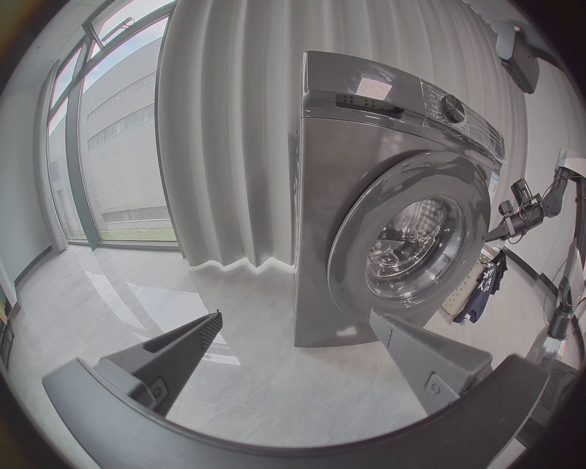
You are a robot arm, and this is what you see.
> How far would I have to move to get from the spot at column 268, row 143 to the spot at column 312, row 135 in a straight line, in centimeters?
It comes to 55.5 cm.
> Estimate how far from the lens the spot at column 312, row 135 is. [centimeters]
Roughly 22.7 cm from the viewpoint.
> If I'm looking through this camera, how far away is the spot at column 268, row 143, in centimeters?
The spot at column 268, row 143 sits about 68.6 cm away.
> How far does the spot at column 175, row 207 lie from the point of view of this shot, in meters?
Maybe 0.756 m.
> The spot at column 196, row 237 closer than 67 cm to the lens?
No
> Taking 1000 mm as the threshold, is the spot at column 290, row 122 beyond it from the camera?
No
